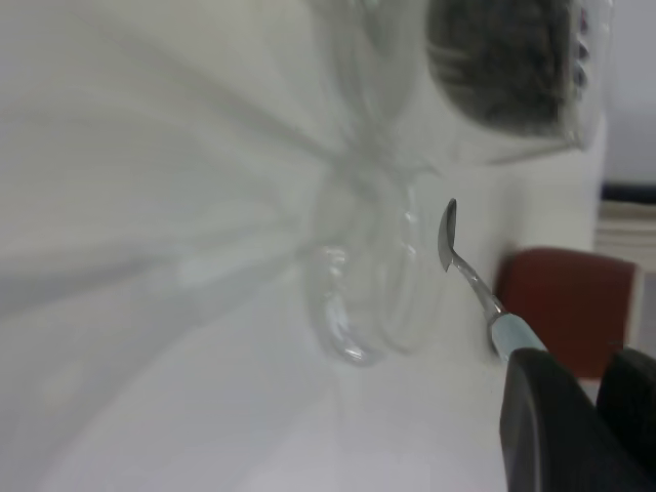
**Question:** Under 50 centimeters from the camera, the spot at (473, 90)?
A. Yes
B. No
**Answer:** A

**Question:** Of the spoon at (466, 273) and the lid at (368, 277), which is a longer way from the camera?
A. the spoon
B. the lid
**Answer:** A

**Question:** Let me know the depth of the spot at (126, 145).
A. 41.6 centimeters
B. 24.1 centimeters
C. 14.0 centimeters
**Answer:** C

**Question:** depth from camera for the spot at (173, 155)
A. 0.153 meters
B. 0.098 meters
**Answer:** A

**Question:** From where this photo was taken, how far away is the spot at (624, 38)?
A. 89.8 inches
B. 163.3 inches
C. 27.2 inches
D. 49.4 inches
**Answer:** C

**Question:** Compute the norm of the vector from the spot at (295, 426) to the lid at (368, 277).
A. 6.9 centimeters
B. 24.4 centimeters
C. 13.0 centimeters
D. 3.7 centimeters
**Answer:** A

